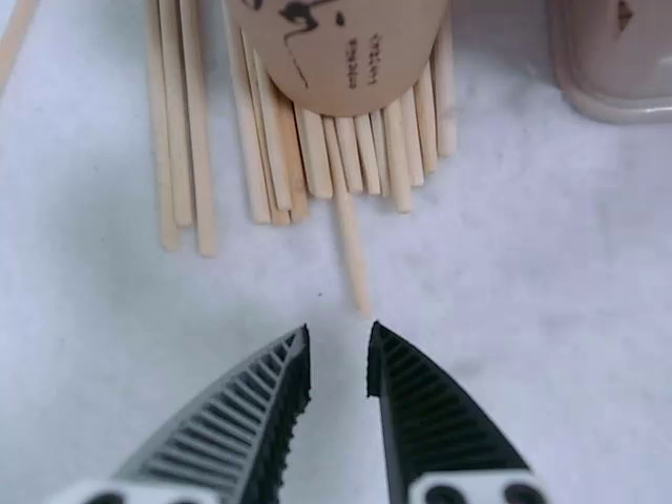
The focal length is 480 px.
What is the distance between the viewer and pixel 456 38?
7.41 inches

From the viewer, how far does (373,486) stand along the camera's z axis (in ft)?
0.623

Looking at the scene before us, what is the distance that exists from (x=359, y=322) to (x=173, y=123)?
0.372 feet

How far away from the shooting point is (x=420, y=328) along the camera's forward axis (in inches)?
7.39

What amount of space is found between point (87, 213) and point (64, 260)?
0.88 inches

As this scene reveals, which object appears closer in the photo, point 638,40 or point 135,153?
point 638,40

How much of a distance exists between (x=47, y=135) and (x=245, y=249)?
3.93 inches

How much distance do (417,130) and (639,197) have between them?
3.39 inches

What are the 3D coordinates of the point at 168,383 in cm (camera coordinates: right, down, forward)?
(-6.5, 5.6, 19.8)

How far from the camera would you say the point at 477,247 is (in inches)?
7.26

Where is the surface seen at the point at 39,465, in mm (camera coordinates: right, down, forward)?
(-122, 93, 203)

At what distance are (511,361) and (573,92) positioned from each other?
103 millimetres

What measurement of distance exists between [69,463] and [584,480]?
0.206 meters

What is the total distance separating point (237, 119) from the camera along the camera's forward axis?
20.1 cm

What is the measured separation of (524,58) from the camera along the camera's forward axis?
186mm

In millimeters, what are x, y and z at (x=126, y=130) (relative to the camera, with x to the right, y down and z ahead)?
(-86, -51, 206)

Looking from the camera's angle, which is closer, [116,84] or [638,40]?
[638,40]

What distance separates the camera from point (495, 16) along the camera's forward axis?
185 millimetres

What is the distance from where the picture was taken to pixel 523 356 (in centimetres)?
18.2

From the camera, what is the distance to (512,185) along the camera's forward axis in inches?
7.22
